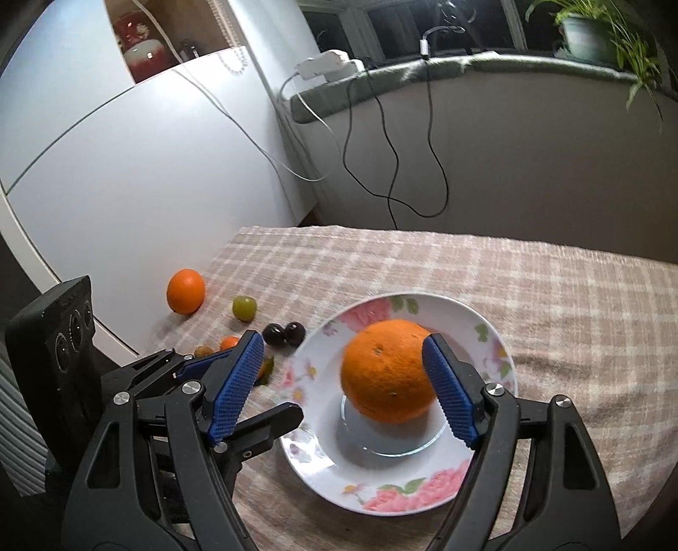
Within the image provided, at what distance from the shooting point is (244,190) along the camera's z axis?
1.788 ft

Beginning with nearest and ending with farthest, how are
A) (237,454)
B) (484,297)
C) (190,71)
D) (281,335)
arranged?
(237,454)
(484,297)
(281,335)
(190,71)

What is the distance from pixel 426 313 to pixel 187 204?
46.4 centimetres

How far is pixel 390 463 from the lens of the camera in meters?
0.144

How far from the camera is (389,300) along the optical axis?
0.222 meters

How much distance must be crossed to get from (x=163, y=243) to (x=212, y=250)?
11.4 centimetres

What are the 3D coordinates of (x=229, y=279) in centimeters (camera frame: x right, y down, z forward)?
(-17.9, 1.9, 39.4)

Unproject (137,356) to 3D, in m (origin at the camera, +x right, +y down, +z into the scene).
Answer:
(-0.378, 0.165, 0.354)

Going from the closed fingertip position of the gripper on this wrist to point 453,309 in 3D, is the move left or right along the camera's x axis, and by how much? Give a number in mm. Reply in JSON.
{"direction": "right", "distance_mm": 88}

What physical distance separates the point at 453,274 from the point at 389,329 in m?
0.127

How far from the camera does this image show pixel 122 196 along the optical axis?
1.044ft

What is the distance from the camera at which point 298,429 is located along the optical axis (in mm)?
169

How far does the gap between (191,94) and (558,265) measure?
0.666 m

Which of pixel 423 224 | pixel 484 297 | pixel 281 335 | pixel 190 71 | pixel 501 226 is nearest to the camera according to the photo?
pixel 484 297

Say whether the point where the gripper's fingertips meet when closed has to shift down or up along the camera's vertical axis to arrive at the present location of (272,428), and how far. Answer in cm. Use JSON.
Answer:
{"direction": "down", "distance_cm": 4.4}

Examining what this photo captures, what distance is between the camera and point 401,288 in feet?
0.879

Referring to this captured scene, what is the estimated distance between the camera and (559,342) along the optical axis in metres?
0.157

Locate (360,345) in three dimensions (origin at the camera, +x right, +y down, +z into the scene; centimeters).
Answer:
(1.3, 5.1, 16.7)

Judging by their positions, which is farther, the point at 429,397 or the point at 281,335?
the point at 281,335

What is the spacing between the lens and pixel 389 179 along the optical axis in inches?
22.41

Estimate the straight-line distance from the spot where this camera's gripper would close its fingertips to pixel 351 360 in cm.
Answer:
4.1

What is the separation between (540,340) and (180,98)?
2.167ft

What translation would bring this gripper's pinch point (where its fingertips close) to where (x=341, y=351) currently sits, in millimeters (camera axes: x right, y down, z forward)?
(-1, 35, 88)

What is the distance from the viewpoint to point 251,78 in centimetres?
48.7

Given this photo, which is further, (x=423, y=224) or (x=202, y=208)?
(x=423, y=224)

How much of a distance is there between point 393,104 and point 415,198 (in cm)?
23.0

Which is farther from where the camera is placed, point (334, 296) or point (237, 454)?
point (334, 296)
